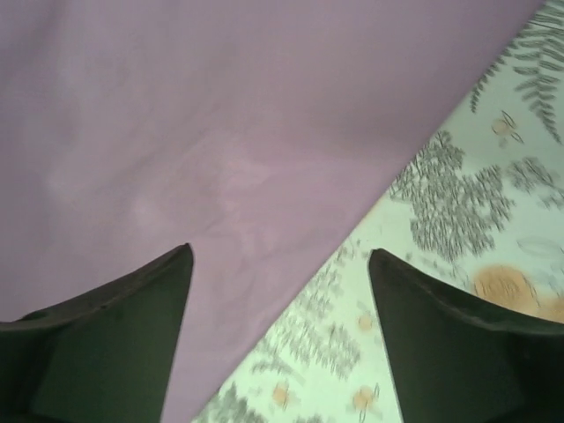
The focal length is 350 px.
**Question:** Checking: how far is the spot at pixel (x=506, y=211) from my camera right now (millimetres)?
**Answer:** approximately 186 mm

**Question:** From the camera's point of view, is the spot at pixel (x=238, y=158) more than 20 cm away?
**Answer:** yes

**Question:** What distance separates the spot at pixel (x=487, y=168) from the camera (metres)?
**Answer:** approximately 0.187 m

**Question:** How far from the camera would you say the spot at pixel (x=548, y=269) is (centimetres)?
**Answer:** approximately 18.2 cm

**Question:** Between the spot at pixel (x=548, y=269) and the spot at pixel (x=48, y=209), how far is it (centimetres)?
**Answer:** approximately 40.4 cm

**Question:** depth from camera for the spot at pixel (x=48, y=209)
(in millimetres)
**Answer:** approximately 337 mm

